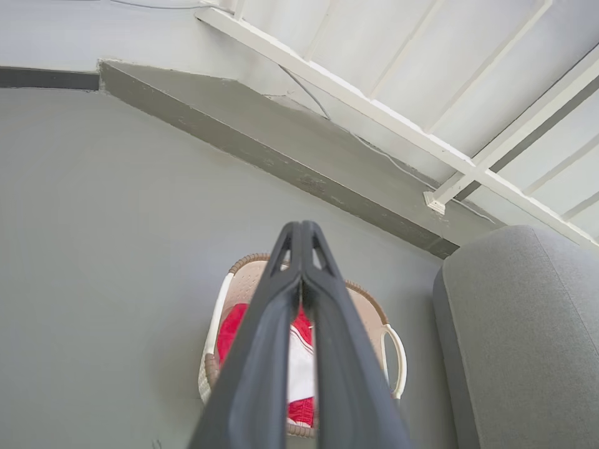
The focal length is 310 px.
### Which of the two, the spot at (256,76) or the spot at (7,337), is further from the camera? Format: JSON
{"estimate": "spot at (256,76)"}

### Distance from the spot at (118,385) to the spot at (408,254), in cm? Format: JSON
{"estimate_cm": 76.8}

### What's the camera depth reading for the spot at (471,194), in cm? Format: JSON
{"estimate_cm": 118.1}

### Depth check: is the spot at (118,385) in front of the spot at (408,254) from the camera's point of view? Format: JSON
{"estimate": true}

